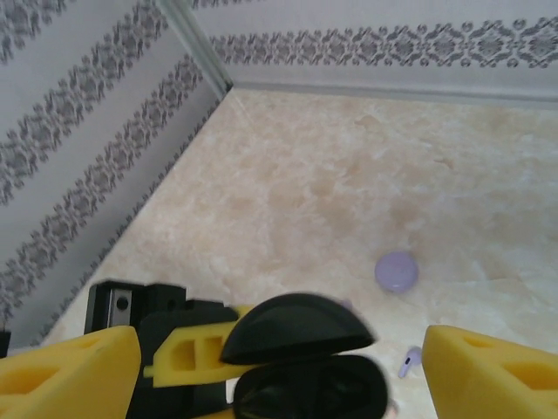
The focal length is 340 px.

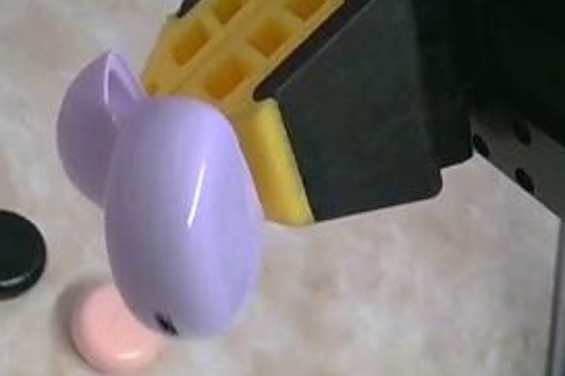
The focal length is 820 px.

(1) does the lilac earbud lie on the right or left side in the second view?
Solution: Left
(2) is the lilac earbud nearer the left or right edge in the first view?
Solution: Right
